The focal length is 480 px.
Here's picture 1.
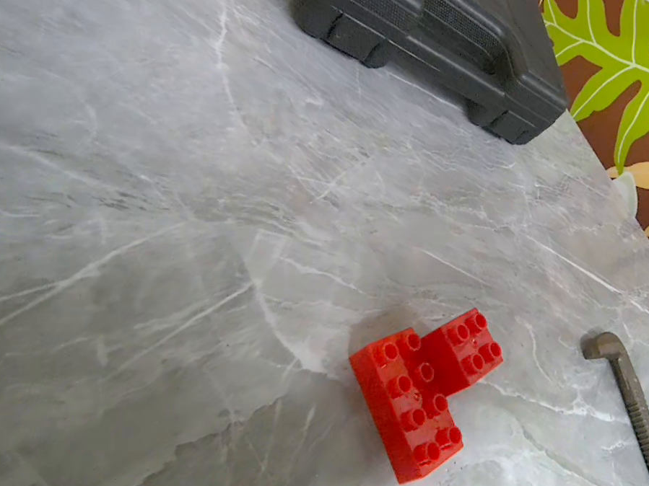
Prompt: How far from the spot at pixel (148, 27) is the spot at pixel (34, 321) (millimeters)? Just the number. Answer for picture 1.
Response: 158

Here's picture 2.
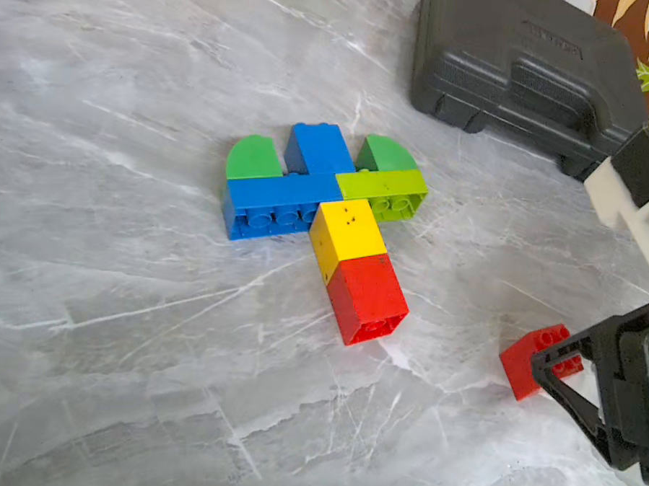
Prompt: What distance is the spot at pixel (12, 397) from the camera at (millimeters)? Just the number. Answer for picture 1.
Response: 191

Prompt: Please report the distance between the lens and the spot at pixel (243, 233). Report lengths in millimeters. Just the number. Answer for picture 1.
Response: 257

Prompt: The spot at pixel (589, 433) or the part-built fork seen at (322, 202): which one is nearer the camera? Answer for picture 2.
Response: spot at pixel (589, 433)

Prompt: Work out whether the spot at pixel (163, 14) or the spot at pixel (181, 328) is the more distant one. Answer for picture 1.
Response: spot at pixel (163, 14)

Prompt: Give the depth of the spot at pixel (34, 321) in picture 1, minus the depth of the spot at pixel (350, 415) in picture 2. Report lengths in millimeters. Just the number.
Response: -71

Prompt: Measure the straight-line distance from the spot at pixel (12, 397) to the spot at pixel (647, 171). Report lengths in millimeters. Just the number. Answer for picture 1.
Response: 621

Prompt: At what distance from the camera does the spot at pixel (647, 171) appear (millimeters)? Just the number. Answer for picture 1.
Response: 533

